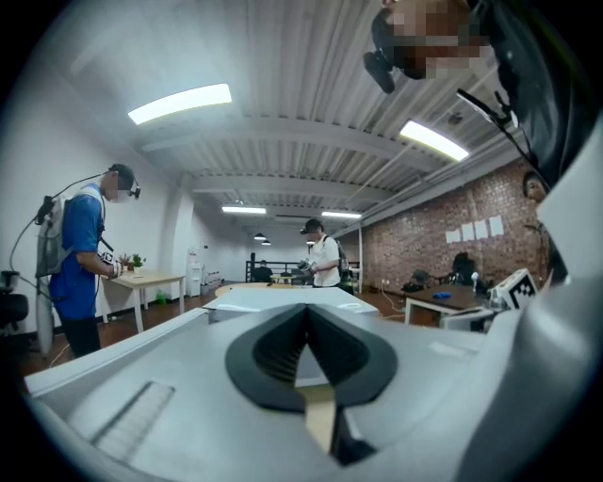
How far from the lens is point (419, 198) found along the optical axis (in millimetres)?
2498

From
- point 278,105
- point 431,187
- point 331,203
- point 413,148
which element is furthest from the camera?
point 331,203

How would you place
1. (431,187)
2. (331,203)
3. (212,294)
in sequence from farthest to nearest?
(331,203) → (212,294) → (431,187)

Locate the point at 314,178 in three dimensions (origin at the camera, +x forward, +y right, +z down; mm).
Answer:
(2912, 267, -1241)

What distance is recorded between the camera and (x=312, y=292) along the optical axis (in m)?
0.507

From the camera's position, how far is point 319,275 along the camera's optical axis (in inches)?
61.18

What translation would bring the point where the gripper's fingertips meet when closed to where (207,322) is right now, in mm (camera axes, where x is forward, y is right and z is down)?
(131, -207, 131)

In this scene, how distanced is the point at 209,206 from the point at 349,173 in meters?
3.710

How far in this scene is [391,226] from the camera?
3.452m

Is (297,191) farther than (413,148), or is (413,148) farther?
(297,191)

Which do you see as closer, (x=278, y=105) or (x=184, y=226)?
(x=278, y=105)

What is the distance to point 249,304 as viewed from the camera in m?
0.326

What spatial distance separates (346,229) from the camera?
16.080 ft

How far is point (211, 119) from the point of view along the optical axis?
1340 mm

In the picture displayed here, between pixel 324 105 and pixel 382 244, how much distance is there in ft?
12.066

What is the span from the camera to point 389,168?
235.6 cm

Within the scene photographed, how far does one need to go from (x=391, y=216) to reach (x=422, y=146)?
2.096 m

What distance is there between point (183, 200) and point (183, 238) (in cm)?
78.6

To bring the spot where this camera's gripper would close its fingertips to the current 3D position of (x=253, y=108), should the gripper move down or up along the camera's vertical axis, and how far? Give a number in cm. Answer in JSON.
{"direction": "up", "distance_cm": 158.9}

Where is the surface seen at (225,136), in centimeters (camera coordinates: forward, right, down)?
(140.4, -93.4, -123.1)

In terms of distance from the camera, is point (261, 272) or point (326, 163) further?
point (261, 272)

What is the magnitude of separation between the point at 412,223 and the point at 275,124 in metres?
3.316

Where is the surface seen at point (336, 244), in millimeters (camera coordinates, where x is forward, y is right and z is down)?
(1548, 390, 93)

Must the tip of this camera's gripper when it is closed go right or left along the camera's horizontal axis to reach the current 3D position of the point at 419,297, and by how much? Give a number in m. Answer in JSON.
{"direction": "right", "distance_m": 0.978}

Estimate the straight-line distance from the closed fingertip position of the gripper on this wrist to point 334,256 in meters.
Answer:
1.406

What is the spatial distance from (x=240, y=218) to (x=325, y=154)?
360.9cm

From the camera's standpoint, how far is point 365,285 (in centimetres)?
424.9
